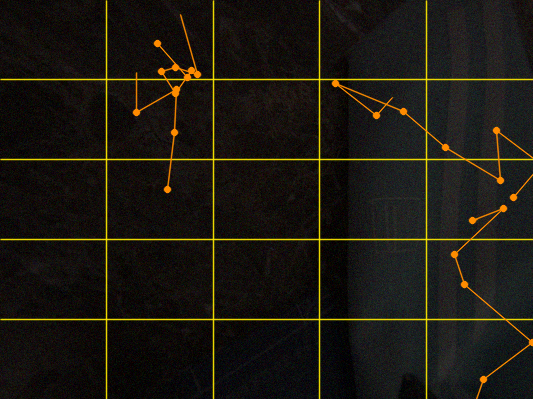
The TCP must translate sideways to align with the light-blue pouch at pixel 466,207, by 8.3 centimetres to the right.
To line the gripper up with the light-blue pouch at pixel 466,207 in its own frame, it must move 4.1 centimetres up.
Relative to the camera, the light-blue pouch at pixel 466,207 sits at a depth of 12.3 centimetres.
